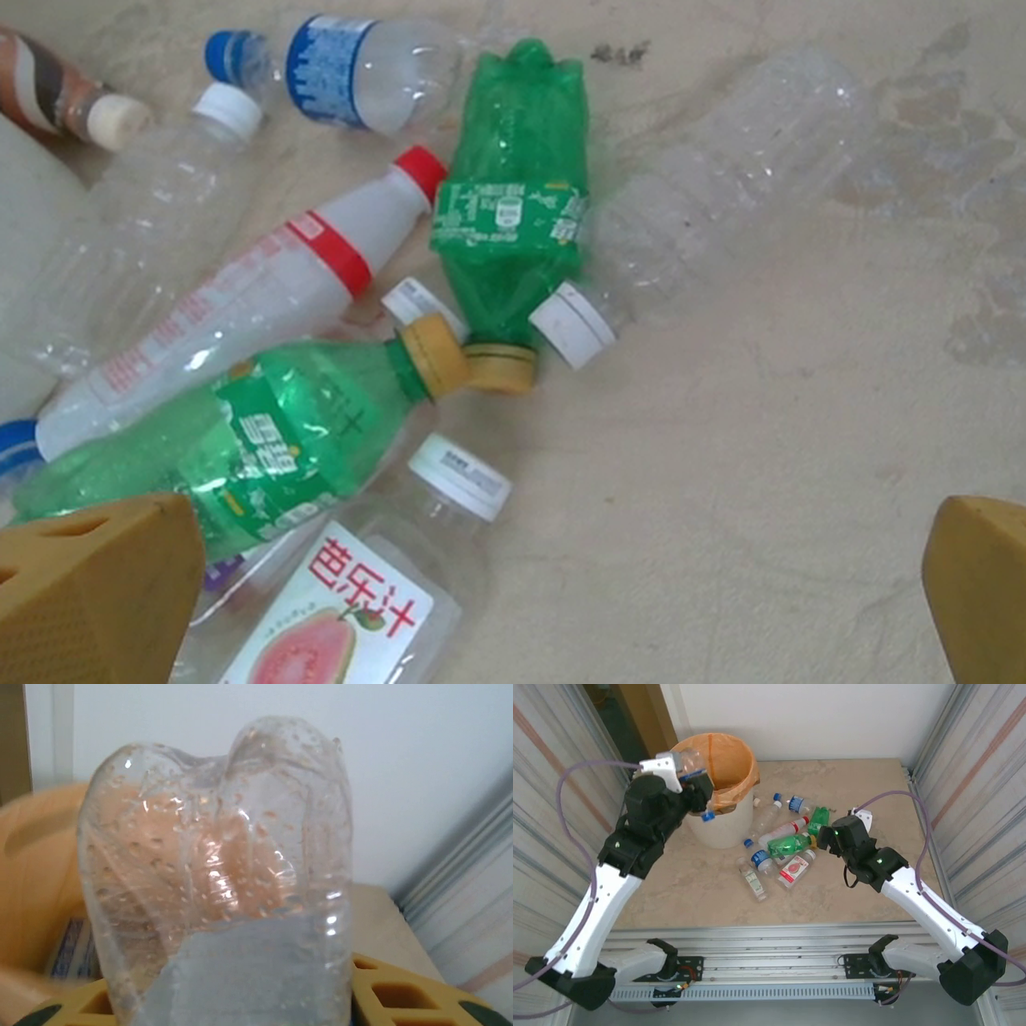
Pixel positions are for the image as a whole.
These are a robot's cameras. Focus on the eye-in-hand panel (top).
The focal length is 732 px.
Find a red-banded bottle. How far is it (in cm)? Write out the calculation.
Position in the image: (249, 293)
Edges: (43, 458), (439, 182)
Size in pixels = sqrt((439 - 43)**2 + (458 - 182)**2) = 483 px
Real size ~ 19.9 cm
Distance = focal length * real size / size in pixels = 732 * 19.9 / 483 = 30.2 cm
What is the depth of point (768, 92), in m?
0.294
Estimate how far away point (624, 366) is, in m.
0.320
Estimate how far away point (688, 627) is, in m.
0.274
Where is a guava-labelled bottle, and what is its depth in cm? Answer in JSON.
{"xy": [348, 615], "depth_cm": 25.4}
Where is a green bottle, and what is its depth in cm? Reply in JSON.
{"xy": [509, 190], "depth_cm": 32.1}
